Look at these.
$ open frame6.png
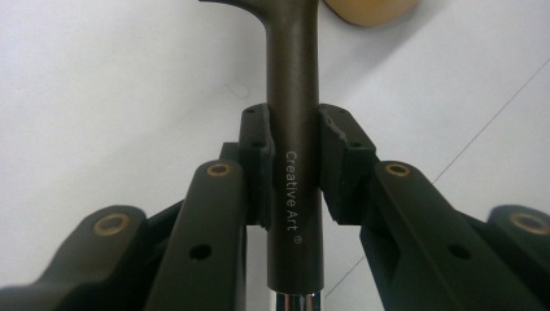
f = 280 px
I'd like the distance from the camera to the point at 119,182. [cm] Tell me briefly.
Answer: The depth is 13.8 cm.
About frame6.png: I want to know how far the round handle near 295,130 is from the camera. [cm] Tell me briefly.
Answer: Estimated at 9.7 cm.
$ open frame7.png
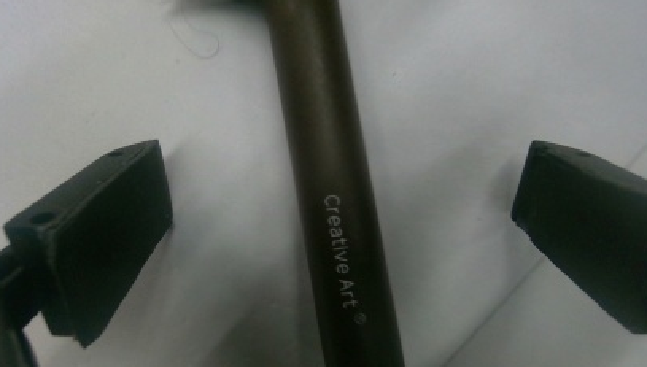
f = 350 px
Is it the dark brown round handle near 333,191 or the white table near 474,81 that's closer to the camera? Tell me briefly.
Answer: Going with the dark brown round handle.
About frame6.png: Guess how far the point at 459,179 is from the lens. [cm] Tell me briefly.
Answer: The camera is 16.5 cm from the point at 459,179.
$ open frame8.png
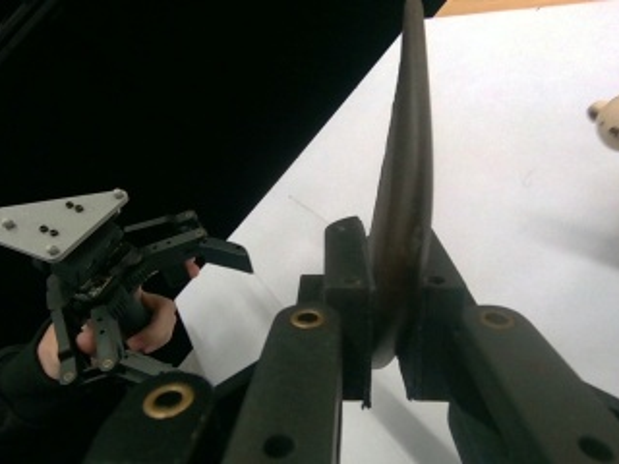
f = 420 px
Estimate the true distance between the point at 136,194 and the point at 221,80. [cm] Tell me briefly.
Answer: It comes to 35.3 cm.
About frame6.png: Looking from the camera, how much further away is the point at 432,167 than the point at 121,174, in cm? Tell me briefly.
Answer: About 2.6 cm further away.
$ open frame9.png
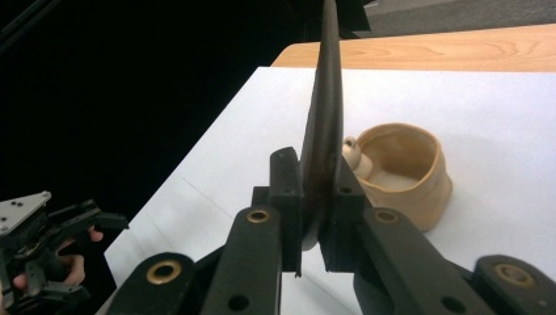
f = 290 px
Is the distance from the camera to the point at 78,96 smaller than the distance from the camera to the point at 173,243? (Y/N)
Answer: N
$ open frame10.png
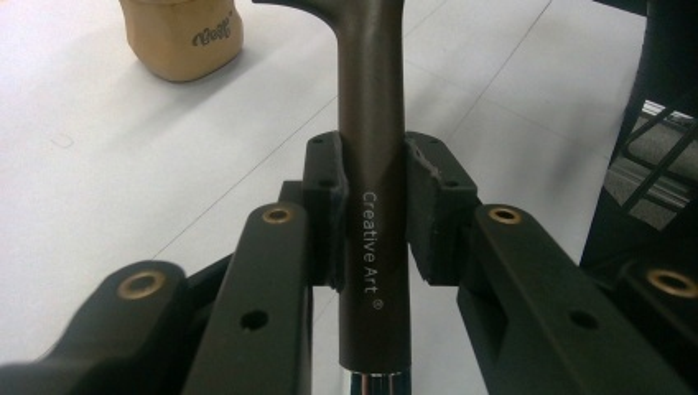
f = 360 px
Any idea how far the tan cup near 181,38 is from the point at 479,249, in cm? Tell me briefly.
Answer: 25.2 cm
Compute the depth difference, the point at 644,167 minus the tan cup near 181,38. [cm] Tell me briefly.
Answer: The point at 644,167 is farther by 94.5 cm.
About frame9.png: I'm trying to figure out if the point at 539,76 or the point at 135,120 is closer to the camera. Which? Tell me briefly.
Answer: The closer one is the point at 539,76.
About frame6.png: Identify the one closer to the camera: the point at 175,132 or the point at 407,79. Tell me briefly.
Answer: The point at 175,132, I think.
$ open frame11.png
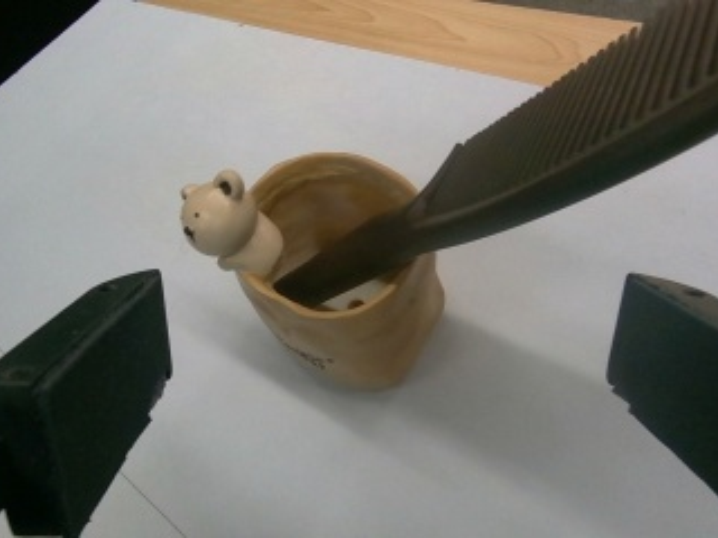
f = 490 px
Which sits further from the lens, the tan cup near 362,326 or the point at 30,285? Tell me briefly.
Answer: That would be the point at 30,285.
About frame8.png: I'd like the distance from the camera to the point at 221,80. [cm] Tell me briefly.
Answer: 105.0 cm, roughly.
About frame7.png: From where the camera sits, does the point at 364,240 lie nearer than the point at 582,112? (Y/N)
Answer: Y
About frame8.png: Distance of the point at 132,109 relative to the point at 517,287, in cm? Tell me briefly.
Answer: That's roughly 96.7 cm.
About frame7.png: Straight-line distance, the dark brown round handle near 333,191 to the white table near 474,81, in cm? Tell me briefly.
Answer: I get 5.5 cm.
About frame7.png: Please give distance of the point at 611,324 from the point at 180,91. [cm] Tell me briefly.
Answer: approx 13.9 cm
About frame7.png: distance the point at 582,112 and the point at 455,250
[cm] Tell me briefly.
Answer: Around 5.5 cm, point to point.
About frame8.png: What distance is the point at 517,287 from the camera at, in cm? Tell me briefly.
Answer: The point at 517,287 sits about 26.2 cm away.
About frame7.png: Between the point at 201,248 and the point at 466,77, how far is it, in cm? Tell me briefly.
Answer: It comes to 8.8 cm.
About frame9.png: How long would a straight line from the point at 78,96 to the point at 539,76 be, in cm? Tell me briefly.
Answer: Roughly 111.4 cm in a straight line.
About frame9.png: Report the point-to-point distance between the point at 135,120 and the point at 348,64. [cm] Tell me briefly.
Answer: Roughly 83.6 cm.
